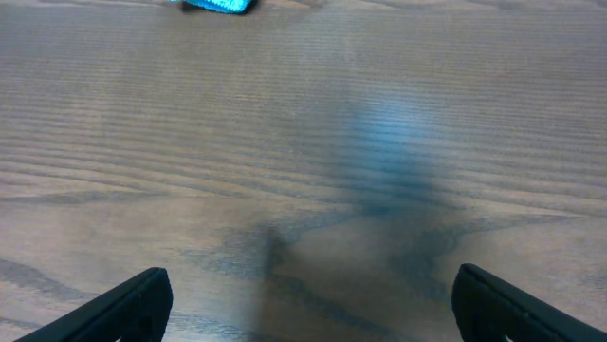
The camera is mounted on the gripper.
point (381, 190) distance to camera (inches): 8
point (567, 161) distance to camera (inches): 8
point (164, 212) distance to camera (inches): 8
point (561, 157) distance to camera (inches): 8
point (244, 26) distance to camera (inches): 10
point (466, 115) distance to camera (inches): 8
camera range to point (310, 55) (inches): 10
